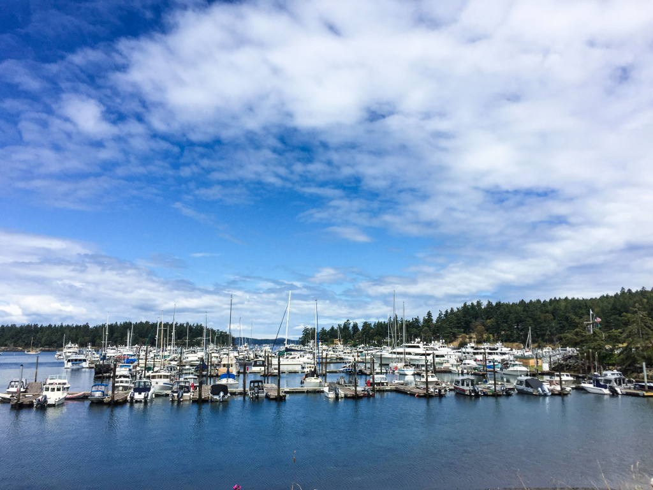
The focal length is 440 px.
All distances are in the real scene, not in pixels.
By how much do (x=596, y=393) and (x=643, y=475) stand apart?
43013 millimetres

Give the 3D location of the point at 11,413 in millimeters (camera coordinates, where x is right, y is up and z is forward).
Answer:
(-40063, -21348, 55469)

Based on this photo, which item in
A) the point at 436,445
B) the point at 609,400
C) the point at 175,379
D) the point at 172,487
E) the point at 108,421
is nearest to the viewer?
the point at 172,487

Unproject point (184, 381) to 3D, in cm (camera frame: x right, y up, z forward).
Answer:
(-2348, -2253, 7225)

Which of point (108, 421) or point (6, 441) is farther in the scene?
point (108, 421)

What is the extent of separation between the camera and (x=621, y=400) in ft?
208

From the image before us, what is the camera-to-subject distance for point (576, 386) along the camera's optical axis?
77000mm

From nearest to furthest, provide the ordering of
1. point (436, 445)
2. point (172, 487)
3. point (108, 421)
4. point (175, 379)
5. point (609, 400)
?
1. point (172, 487)
2. point (436, 445)
3. point (108, 421)
4. point (609, 400)
5. point (175, 379)

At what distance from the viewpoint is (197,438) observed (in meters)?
44.8

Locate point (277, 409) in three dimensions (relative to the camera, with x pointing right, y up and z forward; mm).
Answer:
(-6620, -22371, 59250)

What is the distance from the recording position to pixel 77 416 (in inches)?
2120

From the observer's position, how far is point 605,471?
111 feet

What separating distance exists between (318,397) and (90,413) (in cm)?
3178

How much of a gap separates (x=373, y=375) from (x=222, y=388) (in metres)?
25.4

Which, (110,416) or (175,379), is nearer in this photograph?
(110,416)

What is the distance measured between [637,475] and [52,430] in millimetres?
54601

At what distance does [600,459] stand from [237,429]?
3498 centimetres

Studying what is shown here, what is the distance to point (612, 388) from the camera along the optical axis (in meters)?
68.3

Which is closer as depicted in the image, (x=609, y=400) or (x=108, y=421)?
(x=108, y=421)

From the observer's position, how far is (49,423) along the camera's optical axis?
165 ft

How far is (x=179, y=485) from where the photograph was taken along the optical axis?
104 feet

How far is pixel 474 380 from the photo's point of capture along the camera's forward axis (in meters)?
73.5

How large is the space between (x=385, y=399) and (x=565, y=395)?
28.7 metres
